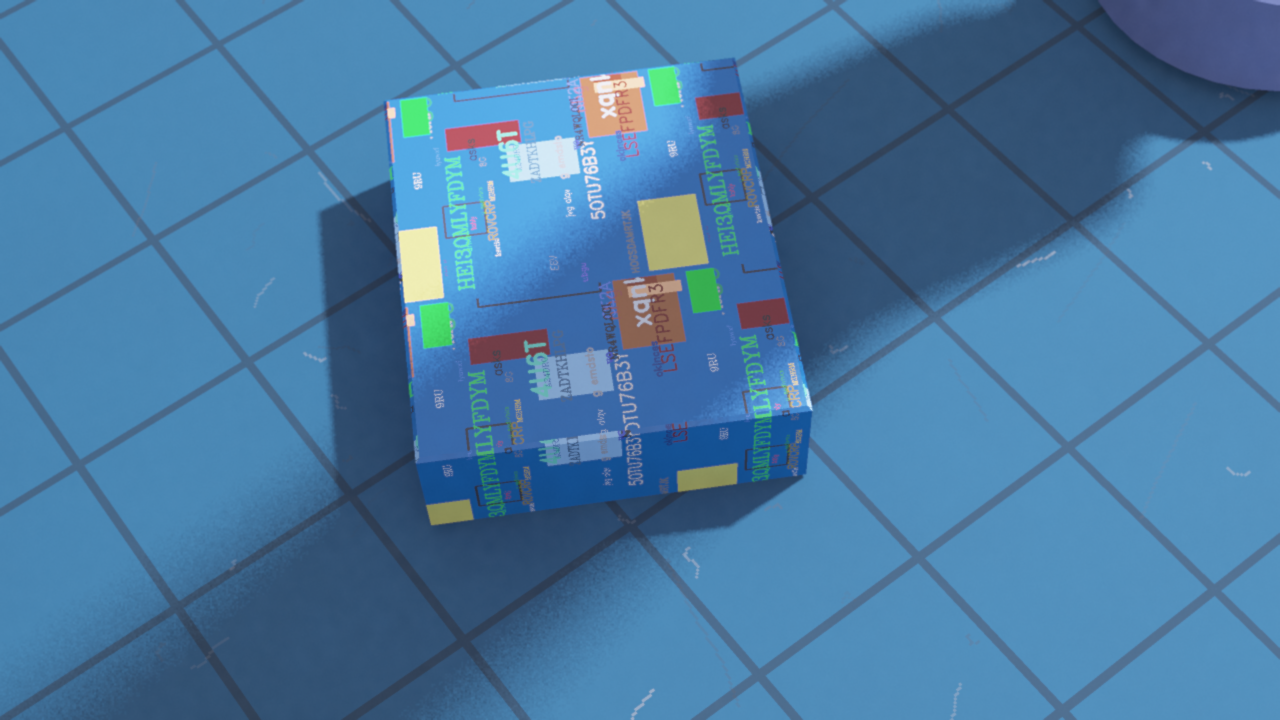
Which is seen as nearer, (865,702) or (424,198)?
(865,702)

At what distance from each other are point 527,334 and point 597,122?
54mm

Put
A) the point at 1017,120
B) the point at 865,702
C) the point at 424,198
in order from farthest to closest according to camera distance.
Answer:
the point at 1017,120, the point at 424,198, the point at 865,702

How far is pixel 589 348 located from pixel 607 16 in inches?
4.41

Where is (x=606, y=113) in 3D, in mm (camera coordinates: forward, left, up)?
(403, 7, 51)

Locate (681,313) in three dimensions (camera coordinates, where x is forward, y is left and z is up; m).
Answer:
(0.376, -0.008, 0.009)

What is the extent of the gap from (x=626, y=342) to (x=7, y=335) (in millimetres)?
136

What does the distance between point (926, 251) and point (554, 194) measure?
0.082m

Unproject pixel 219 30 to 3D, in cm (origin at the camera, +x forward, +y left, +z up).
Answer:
(45.3, 9.8, 7.7)

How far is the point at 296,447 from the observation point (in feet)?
1.288

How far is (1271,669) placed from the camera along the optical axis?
36.2cm

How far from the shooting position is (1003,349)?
0.401 meters

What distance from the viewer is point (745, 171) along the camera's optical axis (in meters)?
0.394

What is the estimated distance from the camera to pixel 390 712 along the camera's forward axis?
0.362m

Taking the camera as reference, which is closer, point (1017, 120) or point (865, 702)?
point (865, 702)

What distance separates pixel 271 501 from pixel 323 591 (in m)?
0.023

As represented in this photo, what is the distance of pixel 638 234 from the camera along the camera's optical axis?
386mm

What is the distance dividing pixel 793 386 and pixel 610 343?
0.036 m

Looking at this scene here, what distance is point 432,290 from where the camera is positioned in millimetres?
380

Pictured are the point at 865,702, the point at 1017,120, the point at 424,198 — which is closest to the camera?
the point at 865,702

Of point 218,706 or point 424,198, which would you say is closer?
point 218,706

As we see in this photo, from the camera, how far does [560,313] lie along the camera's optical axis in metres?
0.377

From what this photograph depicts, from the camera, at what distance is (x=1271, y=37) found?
16.40 inches
